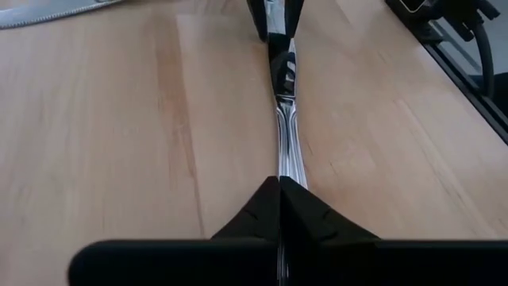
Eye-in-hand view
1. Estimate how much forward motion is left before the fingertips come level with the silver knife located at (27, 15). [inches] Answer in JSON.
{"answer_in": 2.1}
